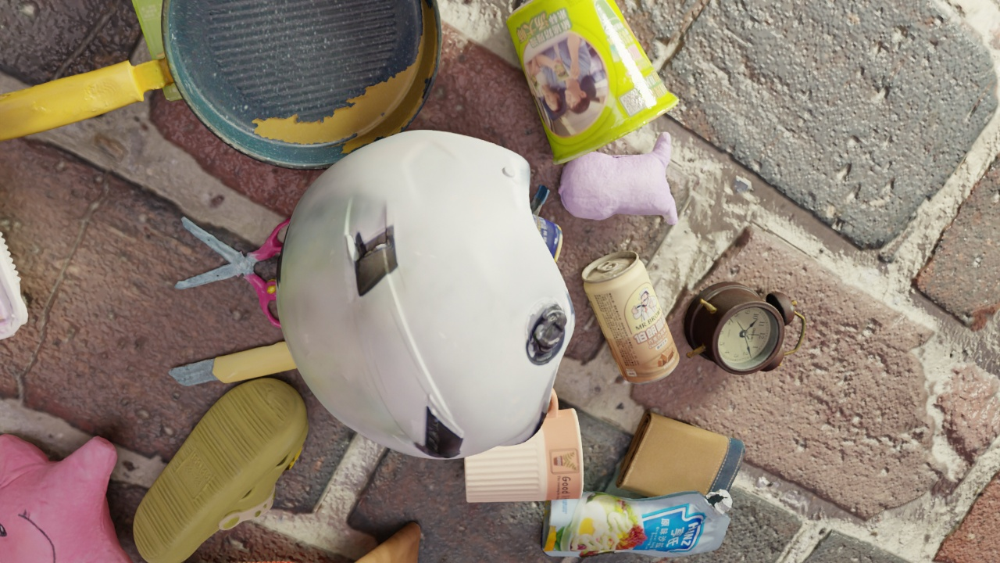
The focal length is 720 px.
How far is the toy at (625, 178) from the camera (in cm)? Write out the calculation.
Edge pixels: (558, 189), (670, 189)
Actual size ≈ 10.0 cm
Apparent size = 670 - 558 = 112 px
Distance = focal length × actual size / apparent size = 720 × 10.0 / 112 = 64.3 cm
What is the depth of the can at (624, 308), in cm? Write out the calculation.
Edge pixels: (605, 255), (659, 380)
Actual size ≈ 12.7 cm
Apparent size = √((659 - 605)² + (380 - 255)²) = 136 px
Distance = focal length × actual size / apparent size = 720 × 12.7 / 136 = 67.2 cm
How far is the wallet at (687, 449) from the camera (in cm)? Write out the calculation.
Edge pixels: (628, 447), (733, 481)
Actual size ≈ 11.4 cm
Apparent size = √((733 - 628)² + (481 - 447)²) = 110 px
Distance = focal length × actual size / apparent size = 720 × 11.4 / 110 = 74.6 cm
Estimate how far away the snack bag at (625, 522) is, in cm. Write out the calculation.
Edge pixels: (543, 526), (729, 522)
Actual size ≈ 19.0 cm
Apparent size = √((729 - 543)² + (526 - 522)²) = 186 px
Distance = focal length × actual size / apparent size = 720 × 19.0 / 186 = 73.5 cm
